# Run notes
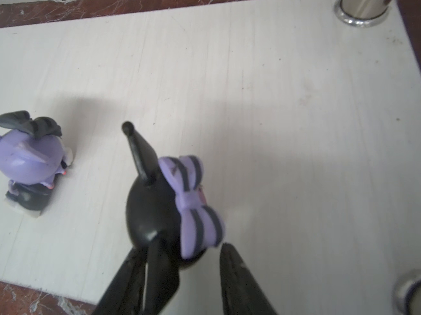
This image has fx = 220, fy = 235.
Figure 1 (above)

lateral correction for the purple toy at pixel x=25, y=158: left
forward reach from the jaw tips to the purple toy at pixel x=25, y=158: 36mm
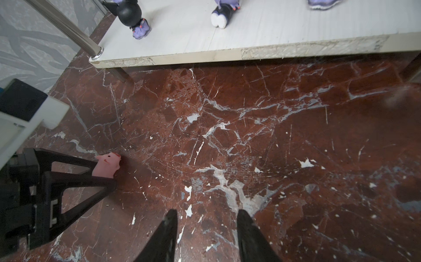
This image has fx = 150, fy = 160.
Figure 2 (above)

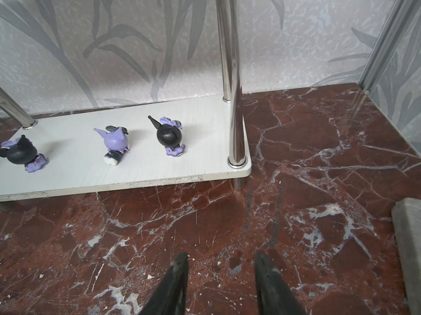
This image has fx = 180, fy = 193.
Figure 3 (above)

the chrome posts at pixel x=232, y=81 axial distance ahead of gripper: 123mm
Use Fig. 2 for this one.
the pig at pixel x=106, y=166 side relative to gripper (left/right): left
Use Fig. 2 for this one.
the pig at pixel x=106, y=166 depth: 226mm
